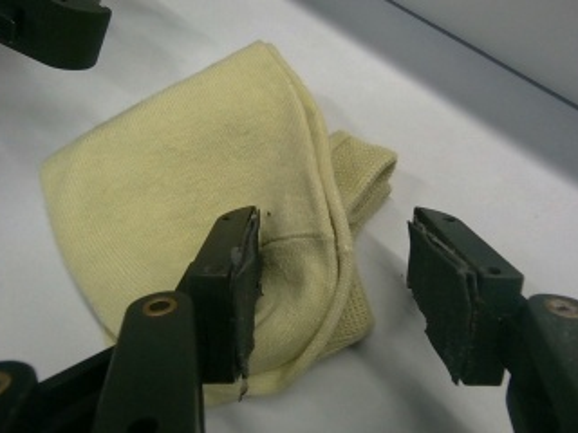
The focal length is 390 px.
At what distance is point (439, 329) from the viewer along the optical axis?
7.8 centimetres

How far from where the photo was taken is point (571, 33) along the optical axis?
0.397 feet

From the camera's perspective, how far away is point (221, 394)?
0.093 meters

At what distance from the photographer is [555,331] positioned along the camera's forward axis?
55 millimetres

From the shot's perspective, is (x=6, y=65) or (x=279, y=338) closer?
(x=279, y=338)

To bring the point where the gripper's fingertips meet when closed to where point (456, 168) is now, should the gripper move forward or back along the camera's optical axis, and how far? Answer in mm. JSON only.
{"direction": "forward", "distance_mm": 19}

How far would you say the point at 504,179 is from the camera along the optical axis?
0.419ft

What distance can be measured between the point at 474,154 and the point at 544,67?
0.041 metres

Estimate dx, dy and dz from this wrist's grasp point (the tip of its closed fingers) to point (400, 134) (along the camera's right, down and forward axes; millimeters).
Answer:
(28, -36, 28)

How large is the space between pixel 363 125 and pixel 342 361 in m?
0.083

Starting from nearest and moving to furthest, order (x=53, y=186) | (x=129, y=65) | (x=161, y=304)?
(x=161, y=304) → (x=53, y=186) → (x=129, y=65)

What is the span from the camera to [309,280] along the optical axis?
0.082 meters

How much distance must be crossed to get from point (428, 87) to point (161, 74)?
10.8 centimetres

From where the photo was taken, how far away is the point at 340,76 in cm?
15.6

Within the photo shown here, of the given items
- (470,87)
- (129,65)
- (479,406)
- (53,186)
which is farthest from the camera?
(129,65)

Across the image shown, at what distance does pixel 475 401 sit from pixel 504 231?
51mm

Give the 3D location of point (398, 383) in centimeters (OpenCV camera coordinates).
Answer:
(2.9, 4.4, 10.1)

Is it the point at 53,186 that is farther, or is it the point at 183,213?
the point at 53,186

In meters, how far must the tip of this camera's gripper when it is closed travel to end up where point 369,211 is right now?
0.019

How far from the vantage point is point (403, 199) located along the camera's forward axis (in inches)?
5.01

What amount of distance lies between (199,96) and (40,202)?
70mm

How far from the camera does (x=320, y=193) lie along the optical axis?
87 mm

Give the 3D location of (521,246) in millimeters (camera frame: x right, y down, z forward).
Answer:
(70, 9, 116)

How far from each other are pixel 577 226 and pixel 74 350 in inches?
5.99

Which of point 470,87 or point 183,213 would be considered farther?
point 470,87

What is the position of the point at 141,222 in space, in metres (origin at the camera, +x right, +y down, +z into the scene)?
(-0.040, 0.002, 0.107)

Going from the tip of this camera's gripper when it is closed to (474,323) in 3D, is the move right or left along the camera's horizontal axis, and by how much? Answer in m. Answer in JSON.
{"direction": "right", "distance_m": 0.019}
